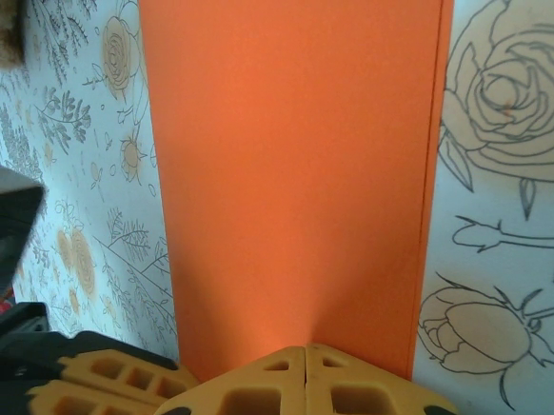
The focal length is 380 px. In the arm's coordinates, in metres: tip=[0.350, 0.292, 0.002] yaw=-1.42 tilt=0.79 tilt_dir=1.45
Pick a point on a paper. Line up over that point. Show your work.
Paper: at (295, 162)
Where the gripper would land: (312, 361)
Offset right in the picture: about -0.005 m
Offset up in the picture: about 0.049 m
Picture right, in the arm's axes = (cos(yaw), sin(yaw)) = (cos(-1.42), sin(-1.42)) = (0.150, -0.989)
Picture up, in the arm's axes = (-sin(yaw), cos(yaw)) = (0.989, 0.150)
Move = offset right * picture right + offset up * picture up = -0.005 * (0.150, -0.989) + 0.049 * (0.989, 0.150) = (0.048, 0.012) m
Goal = tip + move = (0.350, 0.292) + (0.048, 0.012) = (0.398, 0.304) m
Length of the move = sqrt(0.048^2 + 0.012^2) = 0.049 m
Lined up already (within 0.02 m)? 0.049 >= 0.02, so no
